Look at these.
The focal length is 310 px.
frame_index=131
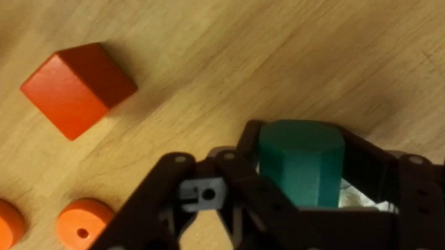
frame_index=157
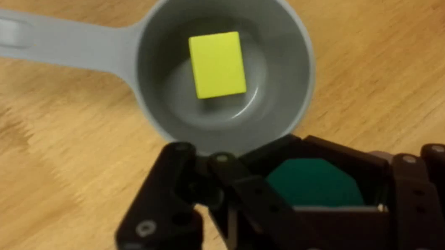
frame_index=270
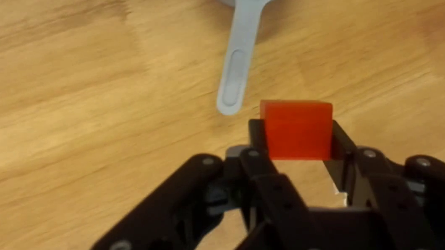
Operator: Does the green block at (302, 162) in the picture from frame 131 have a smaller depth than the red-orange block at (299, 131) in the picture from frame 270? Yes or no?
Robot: yes
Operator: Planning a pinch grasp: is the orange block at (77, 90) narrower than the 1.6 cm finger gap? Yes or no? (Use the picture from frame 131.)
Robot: no
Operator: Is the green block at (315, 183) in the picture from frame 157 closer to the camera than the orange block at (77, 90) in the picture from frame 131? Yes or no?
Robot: yes
